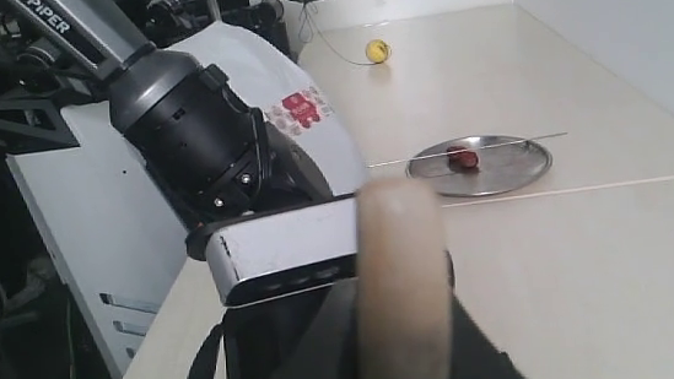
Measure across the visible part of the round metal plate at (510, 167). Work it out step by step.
True size ≈ 20.0 cm
Opposite edges: (408, 165), (550, 165)
Size in pixels = 550 − 408 = 142 px
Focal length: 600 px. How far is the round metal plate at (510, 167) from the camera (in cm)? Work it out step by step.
Depth = focal length × true size ÷ size in pixels = 600 × 20.0 ÷ 142 = 84.5 cm
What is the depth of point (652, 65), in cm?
96.2
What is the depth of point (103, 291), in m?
1.334
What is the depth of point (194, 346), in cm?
59.6
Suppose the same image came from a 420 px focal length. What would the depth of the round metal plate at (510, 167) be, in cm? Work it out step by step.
Depth = focal length × true size ÷ size in pixels = 420 × 20.0 ÷ 142 = 59.2 cm
